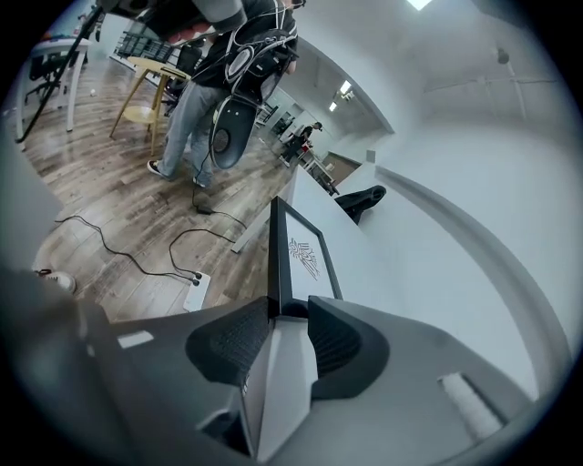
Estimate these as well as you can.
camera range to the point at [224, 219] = 1.13 m
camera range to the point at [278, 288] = 0.11 m
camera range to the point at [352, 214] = 1.67 m
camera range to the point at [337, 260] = 0.29 m
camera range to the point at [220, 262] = 0.89 m
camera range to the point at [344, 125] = 4.81 m
